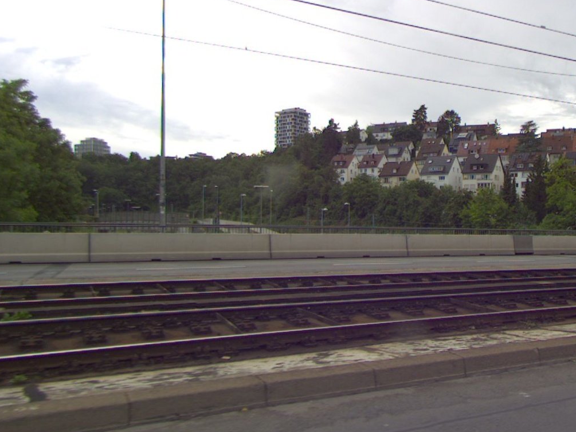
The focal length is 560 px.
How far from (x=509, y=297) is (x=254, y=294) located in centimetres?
480

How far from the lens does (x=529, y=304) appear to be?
31.4 feet

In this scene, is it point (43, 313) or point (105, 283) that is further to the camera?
point (105, 283)

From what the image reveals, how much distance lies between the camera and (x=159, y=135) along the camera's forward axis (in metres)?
22.5

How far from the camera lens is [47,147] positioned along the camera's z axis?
33.7 meters

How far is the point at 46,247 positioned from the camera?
60.9 feet

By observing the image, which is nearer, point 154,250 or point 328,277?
point 328,277

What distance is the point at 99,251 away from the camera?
62.5 ft

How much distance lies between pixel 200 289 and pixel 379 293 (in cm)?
322

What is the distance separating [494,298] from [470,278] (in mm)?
2944

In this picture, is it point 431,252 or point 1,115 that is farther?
point 1,115

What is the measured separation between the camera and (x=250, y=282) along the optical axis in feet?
40.5

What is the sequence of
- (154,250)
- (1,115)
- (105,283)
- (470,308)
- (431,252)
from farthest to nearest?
(1,115) > (431,252) > (154,250) > (105,283) > (470,308)

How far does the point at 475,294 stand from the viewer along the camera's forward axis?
390 inches

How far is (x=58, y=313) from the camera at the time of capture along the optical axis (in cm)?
820

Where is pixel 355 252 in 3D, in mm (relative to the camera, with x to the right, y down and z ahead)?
(2732, 1420, 22411)

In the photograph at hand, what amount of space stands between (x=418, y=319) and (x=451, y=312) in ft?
4.67

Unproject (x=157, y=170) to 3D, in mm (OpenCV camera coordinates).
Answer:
(-4845, -1658, 22409)

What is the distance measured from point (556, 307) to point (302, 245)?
1349 centimetres

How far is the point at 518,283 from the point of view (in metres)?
11.6

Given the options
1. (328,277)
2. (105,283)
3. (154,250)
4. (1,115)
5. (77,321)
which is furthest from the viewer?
(1,115)

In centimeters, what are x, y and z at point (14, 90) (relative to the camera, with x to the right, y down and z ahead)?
(-1845, -825, 4165)

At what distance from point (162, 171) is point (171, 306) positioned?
14435mm
